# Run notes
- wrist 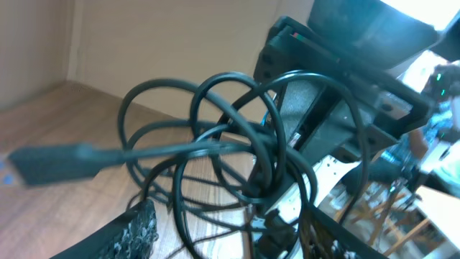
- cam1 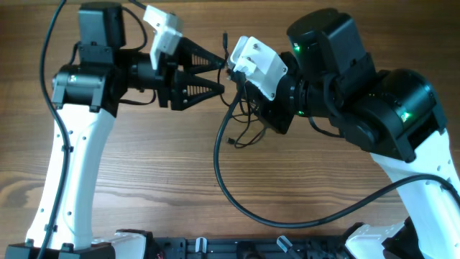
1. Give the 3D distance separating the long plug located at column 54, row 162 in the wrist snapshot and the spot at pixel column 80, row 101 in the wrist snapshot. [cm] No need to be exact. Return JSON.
{"value_cm": 88}
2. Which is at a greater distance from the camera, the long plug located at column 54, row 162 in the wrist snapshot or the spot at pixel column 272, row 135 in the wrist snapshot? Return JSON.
{"value": "spot at pixel column 272, row 135 in the wrist snapshot"}
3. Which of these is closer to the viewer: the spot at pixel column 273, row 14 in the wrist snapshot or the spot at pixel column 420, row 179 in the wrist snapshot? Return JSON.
{"value": "spot at pixel column 273, row 14 in the wrist snapshot"}
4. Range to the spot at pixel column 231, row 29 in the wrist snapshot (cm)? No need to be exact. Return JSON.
{"value_cm": 82}
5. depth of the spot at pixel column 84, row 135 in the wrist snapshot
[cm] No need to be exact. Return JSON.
{"value_cm": 69}
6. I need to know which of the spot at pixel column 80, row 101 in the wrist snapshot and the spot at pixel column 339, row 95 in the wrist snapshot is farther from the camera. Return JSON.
{"value": "spot at pixel column 80, row 101 in the wrist snapshot"}
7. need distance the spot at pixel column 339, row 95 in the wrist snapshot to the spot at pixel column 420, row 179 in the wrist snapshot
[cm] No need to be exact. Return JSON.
{"value_cm": 168}
